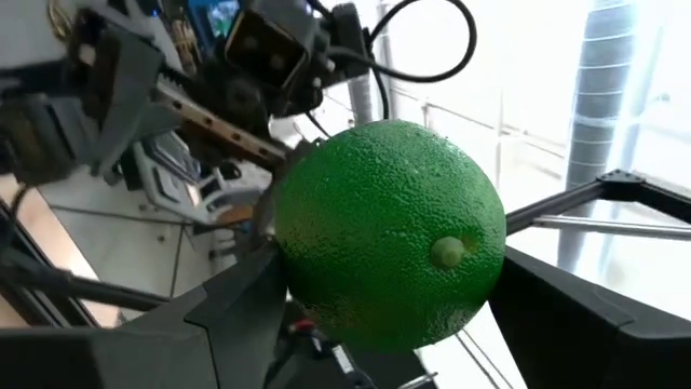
[INFO] camera range gap the point at [148, 283] over the point at [329, 334]: 111.0 inches
[INFO] the point at [145, 150] camera range: 35.3 inches
[INFO] camera-to-point at [119, 125] distance: 6.6 inches
[INFO] distance from the point at [119, 125] to the point at [104, 270]: 105.8 inches
[INFO] farther one between the point at [104, 270] and the point at [9, 203]: the point at [104, 270]
[INFO] the point at [597, 132] camera depth: 67.5 inches
[INFO] est. distance the point at [329, 334] to the point at [9, 203]: 21.5 inches
[INFO] point-to-point distance the point at [145, 150]–the point at [148, 283]: 97.3 inches
